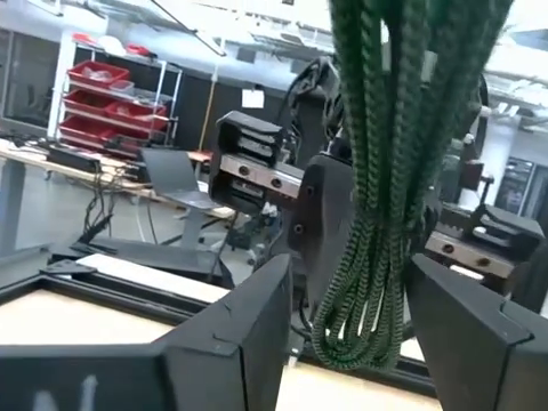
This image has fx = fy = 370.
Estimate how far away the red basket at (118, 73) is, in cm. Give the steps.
Actual size ~ 60.6 cm
Opposite edges: (70, 68), (120, 79)
Size in the image = sqrt((120 - 70)**2 + (79 - 68)**2) = 51 px
Distance = focal length * actual size / size in the image = 370 * 60.6 / 51 = 439.6 cm
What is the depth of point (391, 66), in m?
0.079
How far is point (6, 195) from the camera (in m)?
2.437
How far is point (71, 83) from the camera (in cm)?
432.9
